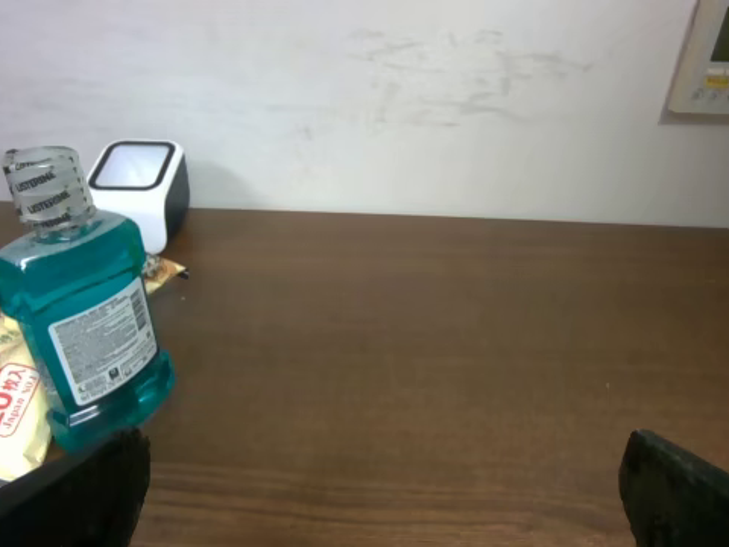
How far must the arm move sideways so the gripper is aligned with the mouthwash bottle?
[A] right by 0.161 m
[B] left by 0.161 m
[B] left by 0.161 m
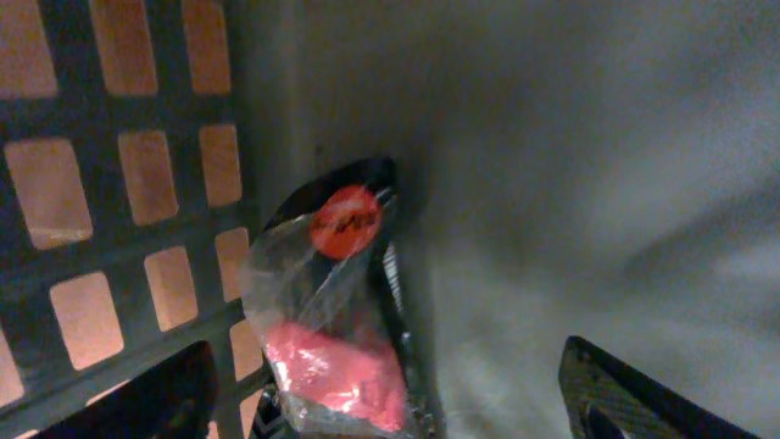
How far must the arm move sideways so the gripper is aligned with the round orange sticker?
left by 0.011 m
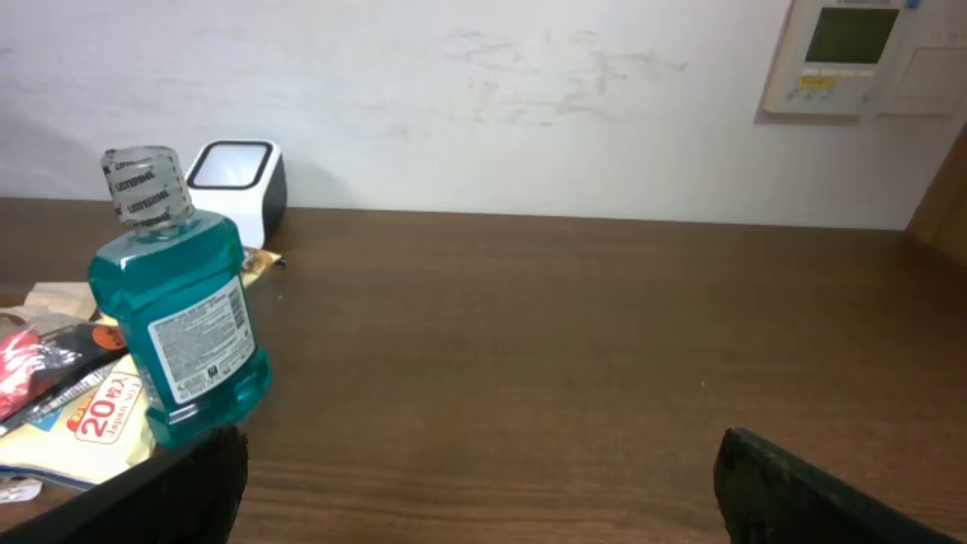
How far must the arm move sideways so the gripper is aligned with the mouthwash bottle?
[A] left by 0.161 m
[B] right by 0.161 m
[A] left by 0.161 m
